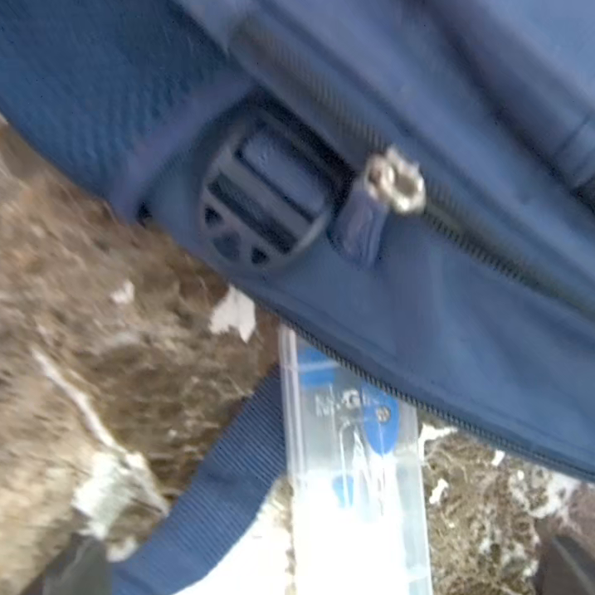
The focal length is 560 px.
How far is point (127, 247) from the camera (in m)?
0.176
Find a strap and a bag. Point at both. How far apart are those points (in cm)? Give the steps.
Strap: at (213, 514), depth ≈ 16.3 cm
Bag: at (562, 58), depth ≈ 10.9 cm
Gap across the image ≈ 13.3 cm
Depth gap = 16.3 - 10.9 = 5.4 cm
Total distance = √(gap across the image² + depth gap²) = √(13.3² + 5.4²) = 14.4 cm
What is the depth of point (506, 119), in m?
0.122
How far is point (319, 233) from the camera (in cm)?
14.0
